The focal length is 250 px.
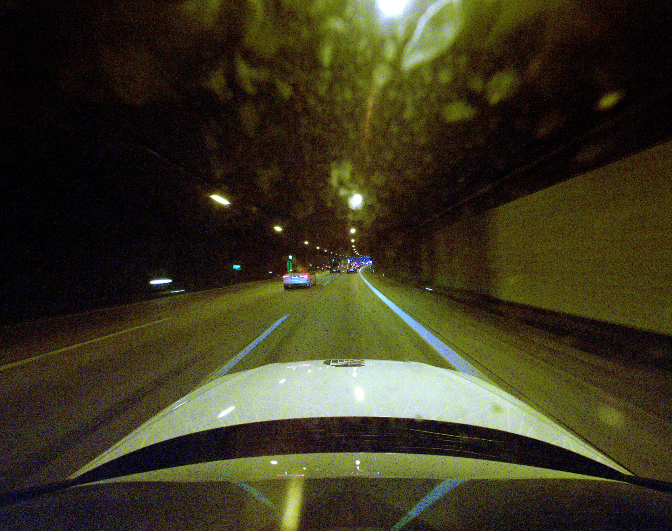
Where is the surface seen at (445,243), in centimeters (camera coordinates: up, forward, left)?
(112, 1352, -564)

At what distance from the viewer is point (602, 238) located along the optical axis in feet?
17.3

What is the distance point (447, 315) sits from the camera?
761cm

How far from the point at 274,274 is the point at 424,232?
24.3m

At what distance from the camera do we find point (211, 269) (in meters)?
19.8

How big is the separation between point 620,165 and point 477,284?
20.2 feet

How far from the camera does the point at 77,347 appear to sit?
15.8ft

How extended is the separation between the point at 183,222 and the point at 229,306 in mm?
10451

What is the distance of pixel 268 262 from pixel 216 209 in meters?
16.7

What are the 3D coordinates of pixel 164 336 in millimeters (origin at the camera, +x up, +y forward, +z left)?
(-1563, 5525, 3864)

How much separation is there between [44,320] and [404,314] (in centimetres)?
1065

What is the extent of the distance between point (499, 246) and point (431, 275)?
293 inches

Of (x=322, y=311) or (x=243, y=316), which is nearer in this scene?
(x=243, y=316)

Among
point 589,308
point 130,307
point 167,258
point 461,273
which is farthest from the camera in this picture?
point 167,258

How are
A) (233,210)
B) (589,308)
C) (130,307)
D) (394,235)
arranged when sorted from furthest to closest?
(394,235)
(233,210)
(130,307)
(589,308)

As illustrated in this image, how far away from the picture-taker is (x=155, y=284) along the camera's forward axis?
46.0ft

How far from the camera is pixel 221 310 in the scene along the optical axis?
28.7 ft

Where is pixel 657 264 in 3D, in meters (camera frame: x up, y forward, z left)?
(0.00, 4.38, -5.51)

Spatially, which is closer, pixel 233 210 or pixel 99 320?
pixel 99 320

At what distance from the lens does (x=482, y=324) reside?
21.0 ft

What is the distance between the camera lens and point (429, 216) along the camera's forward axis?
622 inches

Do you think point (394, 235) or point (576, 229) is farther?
point (394, 235)

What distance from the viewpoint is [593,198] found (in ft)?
17.8
